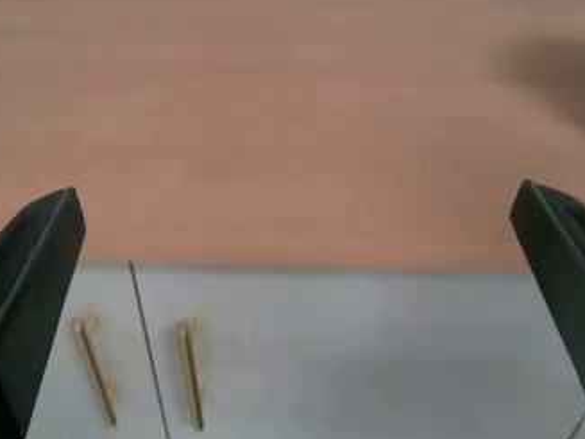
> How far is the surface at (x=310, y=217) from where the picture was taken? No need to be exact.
0.42 metres
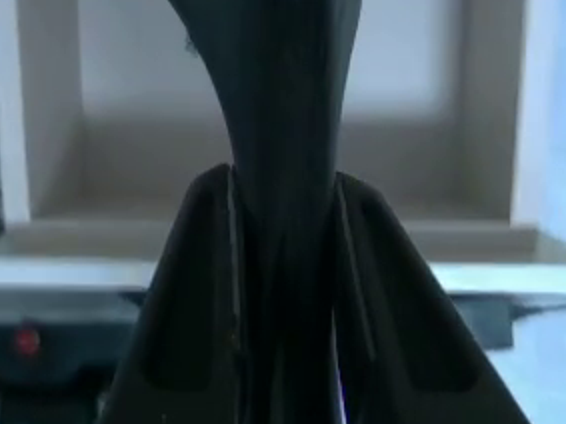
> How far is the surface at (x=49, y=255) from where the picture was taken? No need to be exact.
0.43 metres
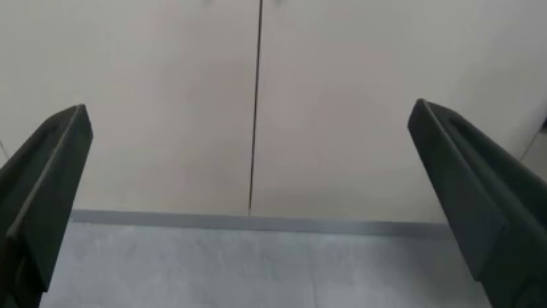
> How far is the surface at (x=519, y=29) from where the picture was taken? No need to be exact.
0.56 metres
